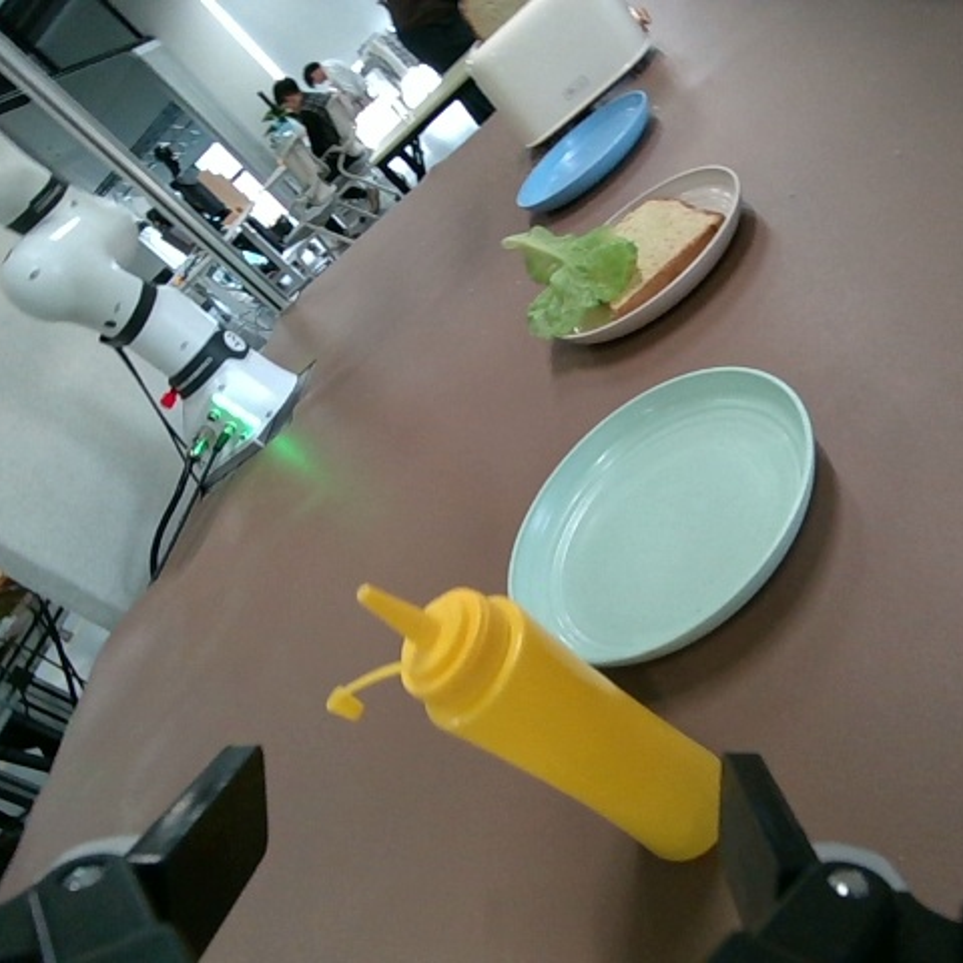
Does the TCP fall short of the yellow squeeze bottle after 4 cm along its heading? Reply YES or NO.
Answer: YES
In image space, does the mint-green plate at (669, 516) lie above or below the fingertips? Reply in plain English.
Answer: In the picture, the mint-green plate at (669, 516) is above the fingertips.
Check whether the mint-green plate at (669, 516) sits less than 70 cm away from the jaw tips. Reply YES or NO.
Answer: YES
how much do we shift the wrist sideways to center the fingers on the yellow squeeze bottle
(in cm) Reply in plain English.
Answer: 0.5 cm left.
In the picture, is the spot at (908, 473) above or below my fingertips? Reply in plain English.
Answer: In the picture, the spot at (908, 473) is above the fingertips.
